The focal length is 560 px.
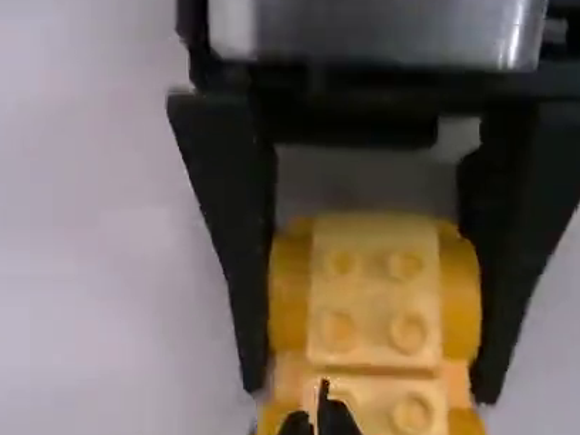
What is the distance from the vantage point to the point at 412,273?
134 millimetres

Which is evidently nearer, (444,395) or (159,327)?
(444,395)

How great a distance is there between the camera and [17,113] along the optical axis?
0.215m

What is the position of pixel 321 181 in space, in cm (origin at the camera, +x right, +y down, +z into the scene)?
(1.1, -1.2, 19.1)

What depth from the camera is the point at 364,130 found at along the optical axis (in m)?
0.173

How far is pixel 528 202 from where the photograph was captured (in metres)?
0.126

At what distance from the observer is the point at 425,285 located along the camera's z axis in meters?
0.133

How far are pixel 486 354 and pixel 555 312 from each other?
3.9 centimetres

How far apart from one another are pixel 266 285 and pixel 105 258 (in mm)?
71

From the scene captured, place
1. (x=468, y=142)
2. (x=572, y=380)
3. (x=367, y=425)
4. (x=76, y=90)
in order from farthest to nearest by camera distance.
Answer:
(x=76, y=90)
(x=468, y=142)
(x=572, y=380)
(x=367, y=425)

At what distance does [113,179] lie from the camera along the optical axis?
0.650 feet

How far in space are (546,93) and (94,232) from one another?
14.4 cm

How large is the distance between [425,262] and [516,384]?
54 mm

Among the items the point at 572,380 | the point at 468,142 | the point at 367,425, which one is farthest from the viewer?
the point at 468,142

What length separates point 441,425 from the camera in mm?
120

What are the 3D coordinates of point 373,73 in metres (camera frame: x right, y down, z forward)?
(0.019, -0.032, 0.125)

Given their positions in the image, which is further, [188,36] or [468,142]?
[468,142]

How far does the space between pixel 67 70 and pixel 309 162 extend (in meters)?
0.105

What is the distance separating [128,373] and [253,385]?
0.042 meters

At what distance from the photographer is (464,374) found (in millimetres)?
130

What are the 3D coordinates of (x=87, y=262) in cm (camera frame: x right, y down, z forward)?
(-6.6, 1.5, 18.5)

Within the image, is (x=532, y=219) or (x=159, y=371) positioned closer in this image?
(x=532, y=219)

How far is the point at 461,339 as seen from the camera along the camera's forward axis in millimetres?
131
